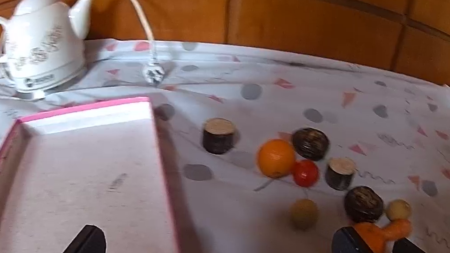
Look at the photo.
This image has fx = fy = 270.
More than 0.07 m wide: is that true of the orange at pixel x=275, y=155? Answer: No
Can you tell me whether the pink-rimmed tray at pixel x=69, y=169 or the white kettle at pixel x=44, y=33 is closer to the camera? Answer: The pink-rimmed tray
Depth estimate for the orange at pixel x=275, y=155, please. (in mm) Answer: 263 mm
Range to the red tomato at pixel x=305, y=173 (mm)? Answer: 265 mm
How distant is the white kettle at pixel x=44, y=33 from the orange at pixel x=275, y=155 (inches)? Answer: 15.2 in
